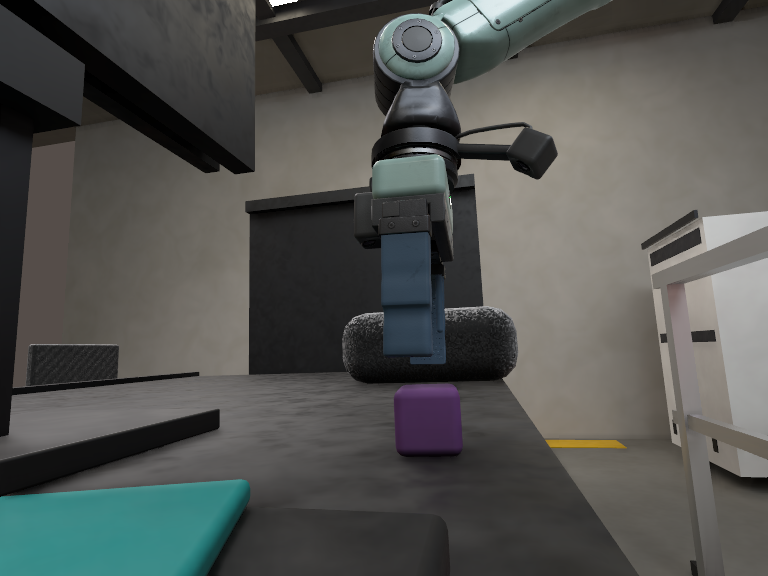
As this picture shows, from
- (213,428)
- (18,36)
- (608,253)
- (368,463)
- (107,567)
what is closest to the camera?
(107,567)

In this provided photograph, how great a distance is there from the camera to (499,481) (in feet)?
0.674

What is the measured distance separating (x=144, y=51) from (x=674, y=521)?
271.8cm

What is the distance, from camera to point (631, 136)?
4.272 m

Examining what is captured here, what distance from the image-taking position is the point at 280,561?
0.096 meters

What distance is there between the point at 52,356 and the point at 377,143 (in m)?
2.180

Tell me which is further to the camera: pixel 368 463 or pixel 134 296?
pixel 134 296

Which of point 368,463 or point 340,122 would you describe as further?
point 340,122

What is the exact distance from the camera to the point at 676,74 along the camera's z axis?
13.969 ft

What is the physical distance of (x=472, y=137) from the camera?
4.619m

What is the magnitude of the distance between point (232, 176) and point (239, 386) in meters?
4.778

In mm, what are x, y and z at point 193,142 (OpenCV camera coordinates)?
(-220, -168, 502)

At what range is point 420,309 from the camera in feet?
0.838

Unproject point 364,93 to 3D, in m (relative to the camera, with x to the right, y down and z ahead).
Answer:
(-0.223, -2.221, 4.961)

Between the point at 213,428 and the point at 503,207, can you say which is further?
the point at 503,207

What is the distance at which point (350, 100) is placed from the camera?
4.988 metres

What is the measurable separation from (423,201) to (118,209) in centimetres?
629.2

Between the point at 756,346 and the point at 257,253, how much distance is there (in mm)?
2789

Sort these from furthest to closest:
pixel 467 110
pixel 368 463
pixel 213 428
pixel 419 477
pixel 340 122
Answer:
pixel 340 122 > pixel 467 110 > pixel 213 428 > pixel 368 463 > pixel 419 477

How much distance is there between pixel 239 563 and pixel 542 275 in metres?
4.481

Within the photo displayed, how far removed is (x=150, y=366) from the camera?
5.093 m

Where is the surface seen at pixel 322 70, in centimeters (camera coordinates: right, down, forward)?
(-68.8, -243.2, 485.8)

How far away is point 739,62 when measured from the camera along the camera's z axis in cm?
414.9
